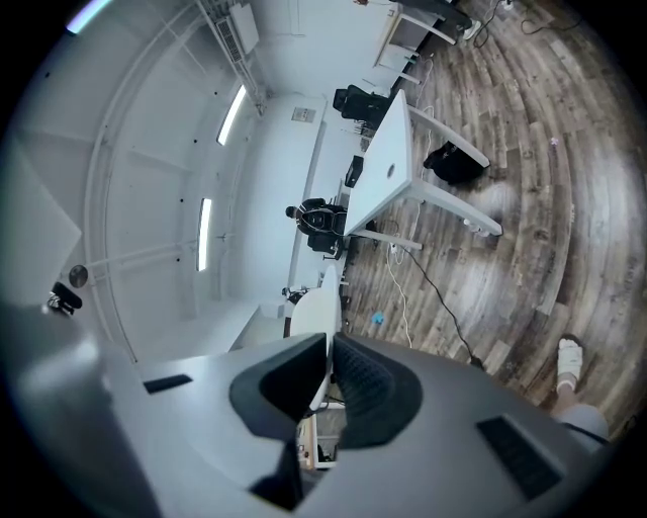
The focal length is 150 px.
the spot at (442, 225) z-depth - 1.08 meters
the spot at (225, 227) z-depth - 3.05 meters
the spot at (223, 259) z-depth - 3.24 meters
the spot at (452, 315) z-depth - 0.84 meters
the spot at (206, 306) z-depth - 2.97 meters
